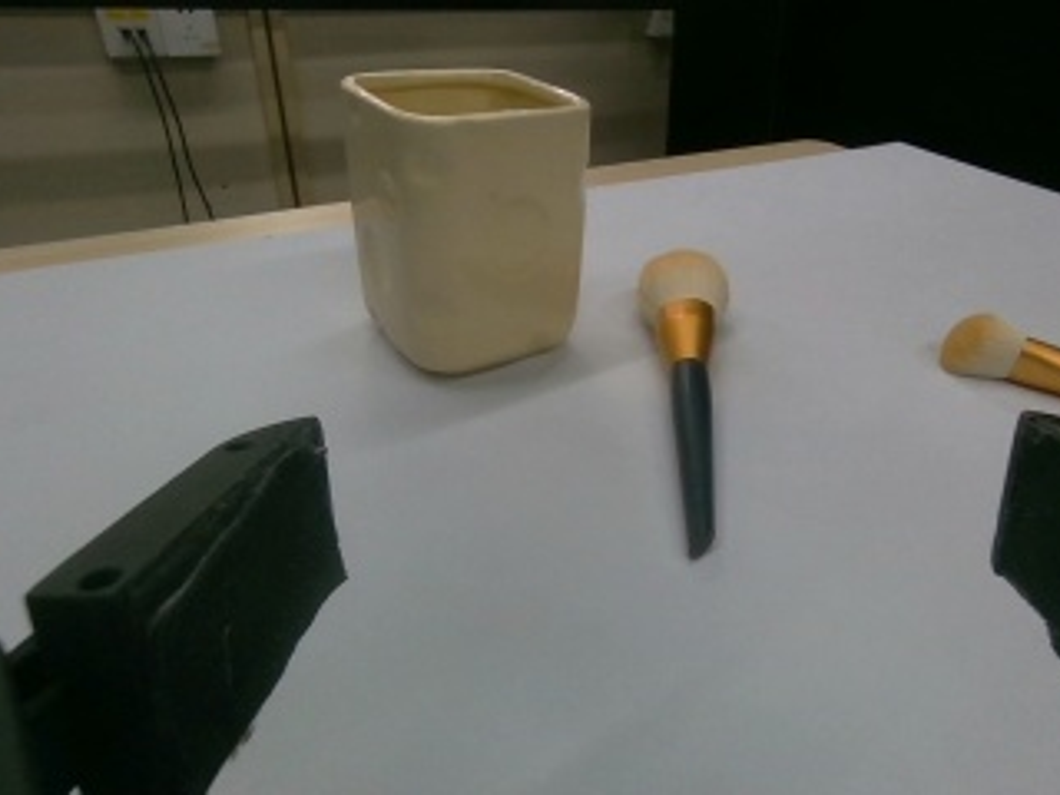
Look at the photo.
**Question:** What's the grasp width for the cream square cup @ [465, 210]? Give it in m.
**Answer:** about 0.097 m

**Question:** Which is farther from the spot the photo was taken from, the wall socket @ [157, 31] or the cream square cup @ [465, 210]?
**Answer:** the wall socket

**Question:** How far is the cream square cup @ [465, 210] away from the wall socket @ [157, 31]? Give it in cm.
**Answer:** about 126.5 cm

